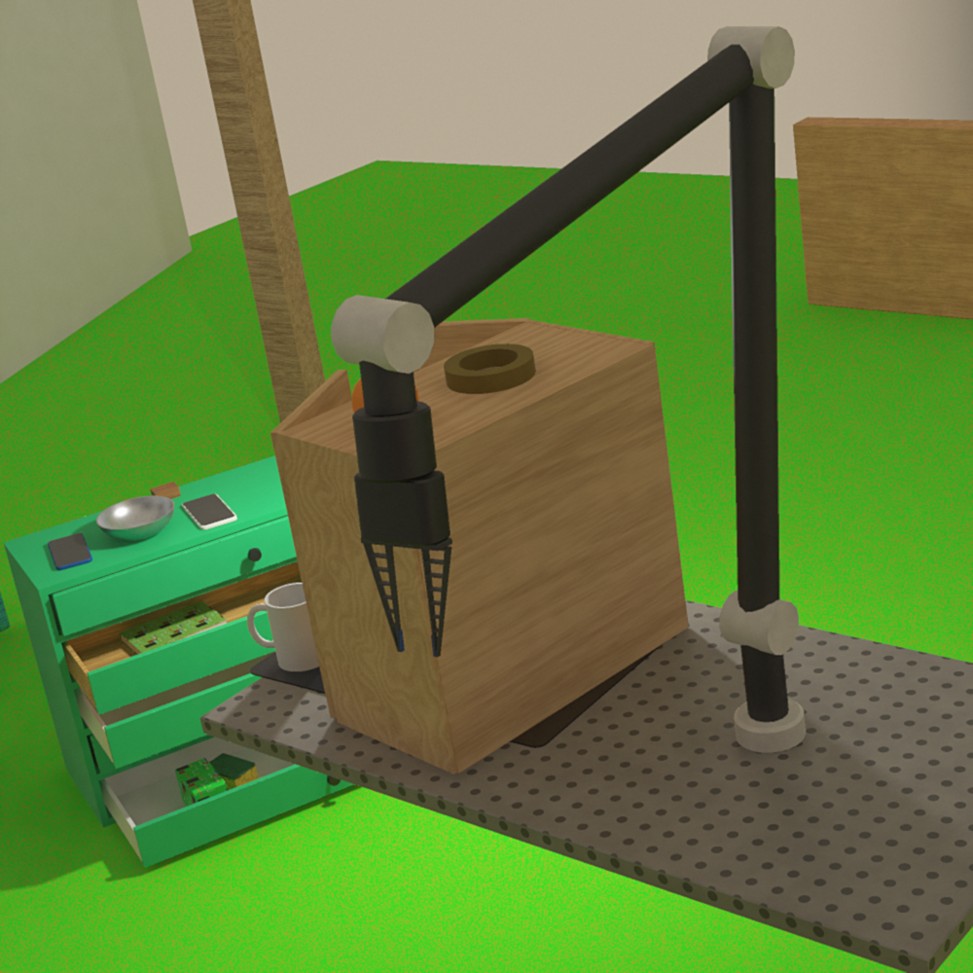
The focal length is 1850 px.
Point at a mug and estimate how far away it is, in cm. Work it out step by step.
Location: (287, 628)
Opposite edges: (271, 590), (288, 670)
Size in the image = sqrt((288 - 271)**2 + (670 - 590)**2) = 82 px
True size ~ 11.4 cm
Distance = focal length * true size / size in the image = 1850 * 11.4 / 82 = 257.2 cm
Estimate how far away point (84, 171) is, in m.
6.918
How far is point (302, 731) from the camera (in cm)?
241.6
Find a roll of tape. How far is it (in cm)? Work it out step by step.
Location: (490, 379)
Opposite edges: (445, 376), (533, 361)
Size in the image = sqrt((533 - 445)**2 + (376 - 361)**2) = 89 px
True size ~ 11.1 cm
Distance = focal length * true size / size in the image = 1850 * 11.1 / 89 = 230.7 cm
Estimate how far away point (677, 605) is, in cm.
248.8
